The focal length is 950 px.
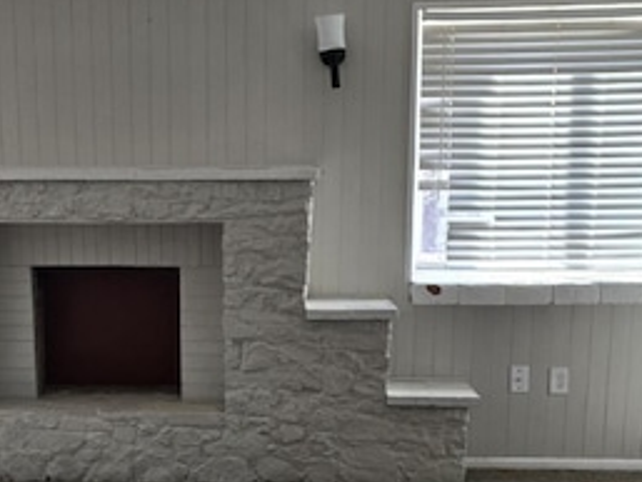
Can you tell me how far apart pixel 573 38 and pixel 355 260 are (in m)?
1.31

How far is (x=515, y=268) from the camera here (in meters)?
4.48

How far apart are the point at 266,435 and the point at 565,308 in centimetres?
146

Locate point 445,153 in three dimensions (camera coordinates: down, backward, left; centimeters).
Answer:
(-37, -442, -53)

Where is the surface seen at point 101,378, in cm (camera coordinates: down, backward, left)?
(67, -452, 108)

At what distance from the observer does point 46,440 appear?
13.2 ft

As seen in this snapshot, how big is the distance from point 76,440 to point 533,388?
2083 mm

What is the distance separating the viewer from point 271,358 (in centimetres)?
409

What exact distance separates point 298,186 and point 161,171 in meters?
0.59

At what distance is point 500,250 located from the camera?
4466mm

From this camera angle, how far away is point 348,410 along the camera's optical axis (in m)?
4.10

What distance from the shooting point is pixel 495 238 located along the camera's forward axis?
4.46 meters

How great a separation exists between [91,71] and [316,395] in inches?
69.1

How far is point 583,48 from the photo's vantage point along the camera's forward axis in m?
4.45

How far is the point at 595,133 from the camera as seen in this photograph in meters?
4.46

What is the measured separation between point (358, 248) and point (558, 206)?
89 centimetres

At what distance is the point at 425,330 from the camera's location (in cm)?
442

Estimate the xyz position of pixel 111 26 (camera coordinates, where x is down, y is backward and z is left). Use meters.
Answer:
(-0.94, -4.27, 0.94)
